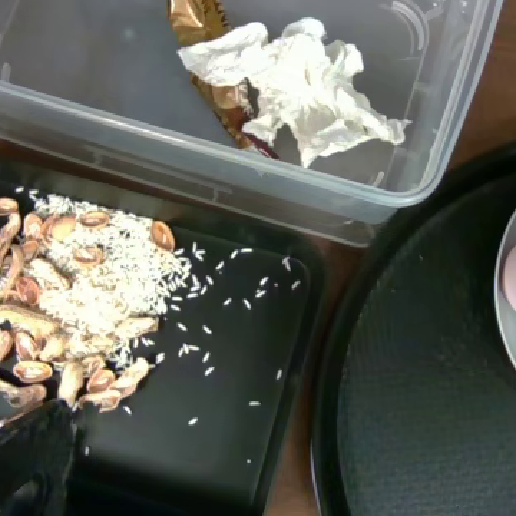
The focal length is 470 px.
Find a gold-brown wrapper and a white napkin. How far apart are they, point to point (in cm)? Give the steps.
Gold-brown wrapper: at (191, 23), depth: about 30.1 cm
White napkin: at (298, 72), depth: about 26.9 cm
Offset across the image: about 8.3 cm
Depth offset = 30.1 - 26.9 = 3.2 cm
Distance = sqrt(offset across the image^2 + depth offset^2) = sqrt(8.3^2 + 3.2^2) = 8.9 cm
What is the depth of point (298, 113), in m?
0.267
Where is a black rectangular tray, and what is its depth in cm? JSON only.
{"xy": [165, 466], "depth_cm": 28.0}
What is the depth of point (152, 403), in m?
0.286
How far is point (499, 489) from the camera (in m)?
0.273
